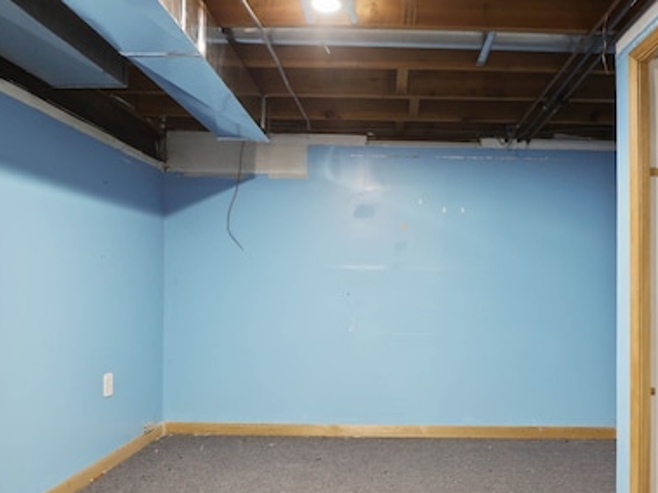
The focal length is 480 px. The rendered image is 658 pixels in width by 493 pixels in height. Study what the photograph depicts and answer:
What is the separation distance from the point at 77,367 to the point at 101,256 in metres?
0.66

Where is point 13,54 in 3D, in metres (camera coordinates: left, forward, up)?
(1.27, 2.24, 0.77)

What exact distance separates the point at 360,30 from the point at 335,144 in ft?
4.54

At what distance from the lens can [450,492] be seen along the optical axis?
8.08 ft

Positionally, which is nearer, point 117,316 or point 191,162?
point 117,316

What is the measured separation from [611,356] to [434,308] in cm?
137

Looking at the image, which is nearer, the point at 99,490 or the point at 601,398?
the point at 99,490

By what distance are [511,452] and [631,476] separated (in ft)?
4.43

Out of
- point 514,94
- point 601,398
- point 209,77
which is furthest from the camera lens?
point 601,398

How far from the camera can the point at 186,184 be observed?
3862 millimetres

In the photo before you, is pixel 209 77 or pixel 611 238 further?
pixel 611 238

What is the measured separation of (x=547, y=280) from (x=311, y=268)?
176 cm

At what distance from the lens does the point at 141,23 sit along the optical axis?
1.83 meters

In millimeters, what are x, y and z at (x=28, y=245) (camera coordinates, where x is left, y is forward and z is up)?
(1396, 2504, -11)

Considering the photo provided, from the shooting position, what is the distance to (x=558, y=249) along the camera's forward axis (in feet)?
11.2

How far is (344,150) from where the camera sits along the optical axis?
369 cm

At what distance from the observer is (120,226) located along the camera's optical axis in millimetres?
3274

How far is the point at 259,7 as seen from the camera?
216 centimetres

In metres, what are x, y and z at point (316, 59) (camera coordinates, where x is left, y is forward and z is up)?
(0.04, 2.60, 0.95)

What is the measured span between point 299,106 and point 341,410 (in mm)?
2132

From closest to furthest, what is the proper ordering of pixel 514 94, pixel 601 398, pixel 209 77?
1. pixel 209 77
2. pixel 514 94
3. pixel 601 398

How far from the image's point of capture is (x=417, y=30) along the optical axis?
7.21 feet

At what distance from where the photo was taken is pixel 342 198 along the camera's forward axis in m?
3.66
